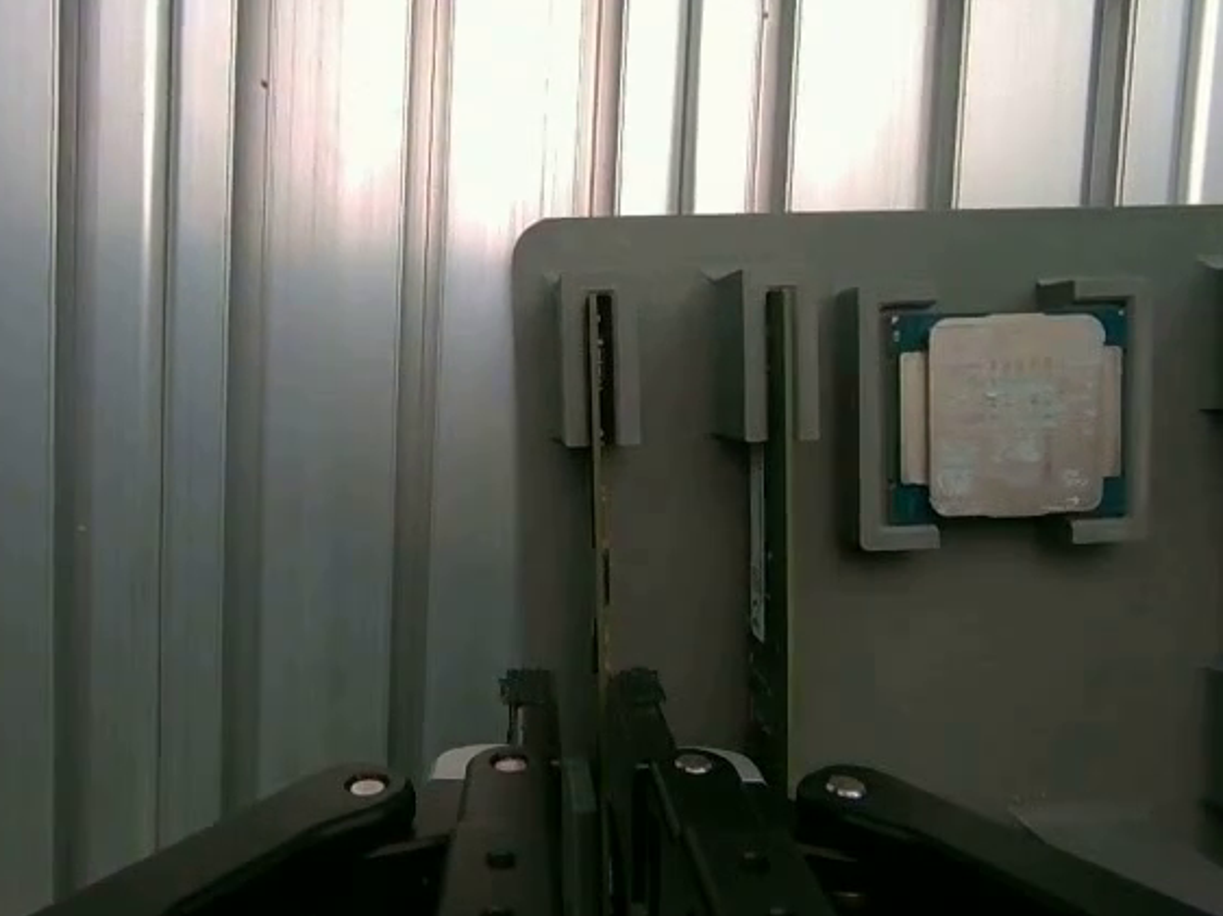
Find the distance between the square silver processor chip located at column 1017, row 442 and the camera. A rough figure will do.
18 centimeters

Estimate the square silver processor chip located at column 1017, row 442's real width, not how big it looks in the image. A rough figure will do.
4 centimeters

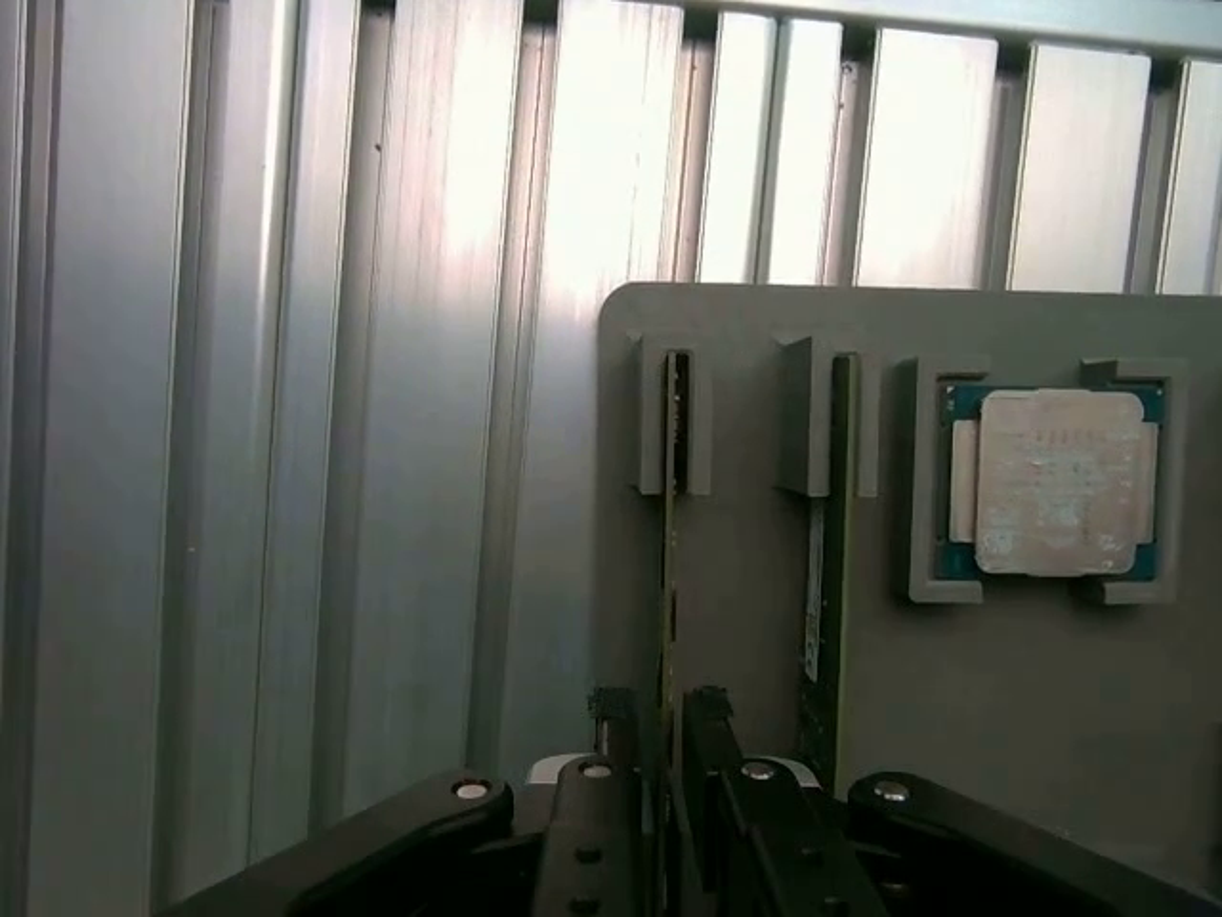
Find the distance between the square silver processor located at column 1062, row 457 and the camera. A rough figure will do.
17 centimeters

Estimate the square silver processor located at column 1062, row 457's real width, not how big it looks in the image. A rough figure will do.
5 centimeters

